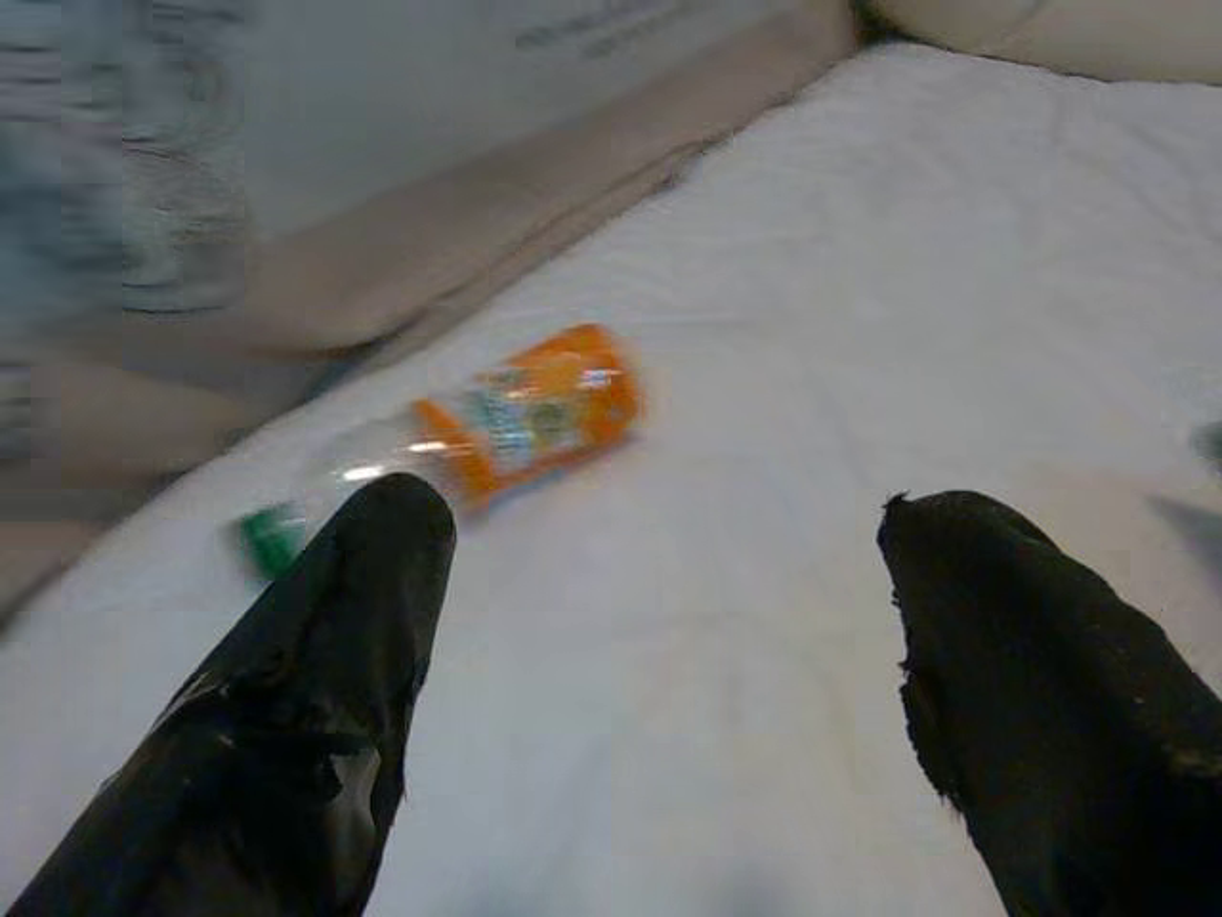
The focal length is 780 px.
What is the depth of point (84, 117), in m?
0.313
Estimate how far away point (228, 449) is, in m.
0.406
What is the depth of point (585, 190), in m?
0.559
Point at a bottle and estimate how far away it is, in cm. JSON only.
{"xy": [562, 400], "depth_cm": 33.2}
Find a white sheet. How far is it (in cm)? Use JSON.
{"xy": [944, 277], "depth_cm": 48.0}
